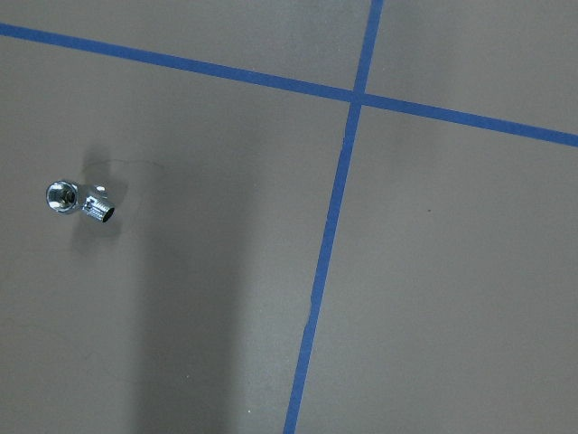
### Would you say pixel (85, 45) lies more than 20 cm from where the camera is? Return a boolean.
true

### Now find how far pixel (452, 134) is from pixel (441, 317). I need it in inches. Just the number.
6.4

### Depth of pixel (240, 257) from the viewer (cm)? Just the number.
37.3

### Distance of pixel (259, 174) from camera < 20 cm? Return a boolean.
false

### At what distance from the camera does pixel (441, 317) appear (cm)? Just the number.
37.5

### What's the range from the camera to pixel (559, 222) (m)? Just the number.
0.370

